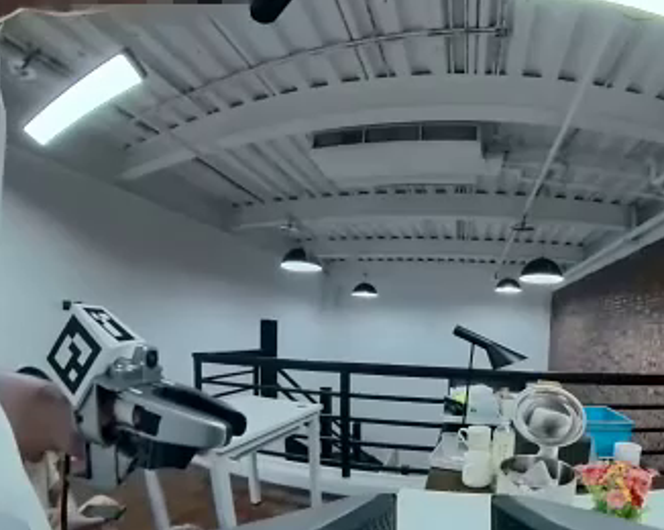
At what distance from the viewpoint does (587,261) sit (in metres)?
3.770

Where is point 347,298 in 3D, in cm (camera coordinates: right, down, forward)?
(29.2, 66.6, 632.7)

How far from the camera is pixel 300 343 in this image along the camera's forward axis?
6.059 metres

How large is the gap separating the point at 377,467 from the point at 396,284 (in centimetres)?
435.0

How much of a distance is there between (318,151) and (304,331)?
409.9cm

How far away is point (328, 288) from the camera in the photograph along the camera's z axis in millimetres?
6524

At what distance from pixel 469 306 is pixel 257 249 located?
3.961m

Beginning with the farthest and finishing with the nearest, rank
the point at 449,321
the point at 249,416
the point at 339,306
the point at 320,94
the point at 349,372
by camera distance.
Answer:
the point at 339,306
the point at 449,321
the point at 320,94
the point at 349,372
the point at 249,416

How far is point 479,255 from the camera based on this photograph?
5210mm

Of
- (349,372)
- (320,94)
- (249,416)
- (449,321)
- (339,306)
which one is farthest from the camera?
(339,306)

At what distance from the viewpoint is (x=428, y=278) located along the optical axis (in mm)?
5826

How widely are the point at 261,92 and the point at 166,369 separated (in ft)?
10.739

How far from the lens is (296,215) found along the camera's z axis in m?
4.697

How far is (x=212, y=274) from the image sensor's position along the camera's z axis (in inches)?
187.54

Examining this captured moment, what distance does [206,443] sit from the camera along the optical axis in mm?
242

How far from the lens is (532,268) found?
2.865 meters

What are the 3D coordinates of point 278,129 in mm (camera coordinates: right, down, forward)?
(-455, -1072, 2579)

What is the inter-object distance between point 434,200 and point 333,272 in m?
3.159

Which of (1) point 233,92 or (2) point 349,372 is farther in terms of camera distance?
(1) point 233,92

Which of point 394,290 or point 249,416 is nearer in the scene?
point 249,416

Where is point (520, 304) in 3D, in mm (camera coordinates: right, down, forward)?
(3474, 615, 5026)

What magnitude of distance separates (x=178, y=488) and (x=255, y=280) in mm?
3818

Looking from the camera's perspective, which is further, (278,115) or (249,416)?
(278,115)
